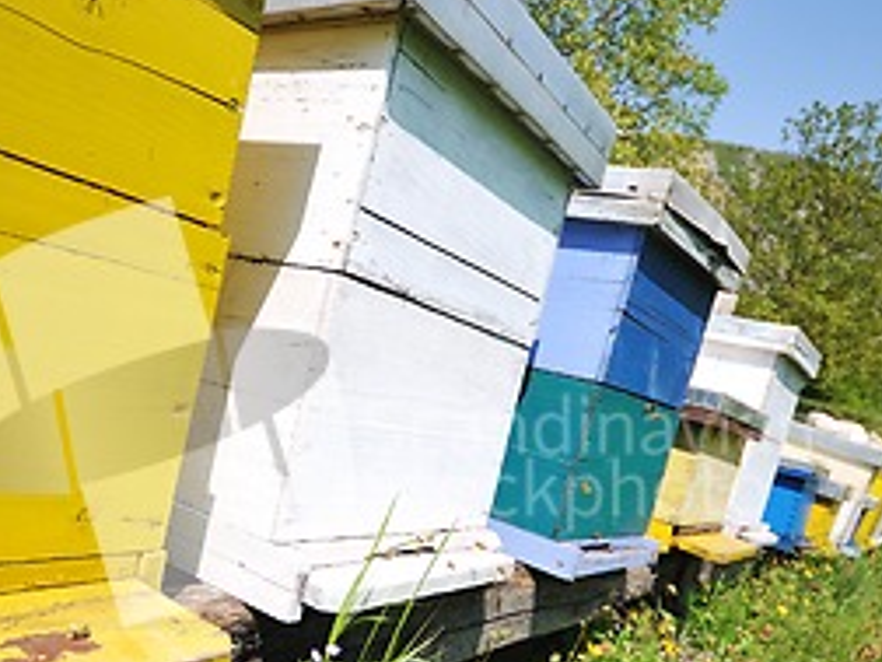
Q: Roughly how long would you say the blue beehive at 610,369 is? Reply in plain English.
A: End to end, the blue beehive at 610,369 spans about 22.9 inches.
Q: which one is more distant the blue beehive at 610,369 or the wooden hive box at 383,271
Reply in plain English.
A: In this photo, of the blue beehive at 610,369 and the wooden hive box at 383,271, the more distant one is the blue beehive.
